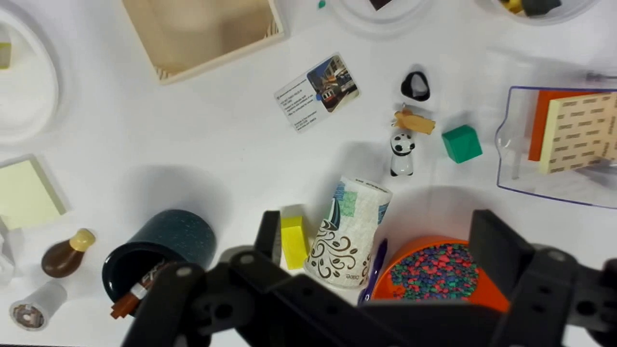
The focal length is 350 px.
What is the Euclidean distance between the panda figurine at (402, 154) and the yellow block at (293, 241) (millimeters)? Just the number. Answer: 168
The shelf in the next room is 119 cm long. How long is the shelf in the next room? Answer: The shelf in the next room is 119 cm long.
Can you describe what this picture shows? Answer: Seen from above, a black robotic gripper reaches over a white table scattered with small items, including a patterned paper cup, a dark mug lying on its side, a panda figurine, colored blocks and an orange bowl of small beads.
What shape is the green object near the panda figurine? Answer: It is shaped like a cube.
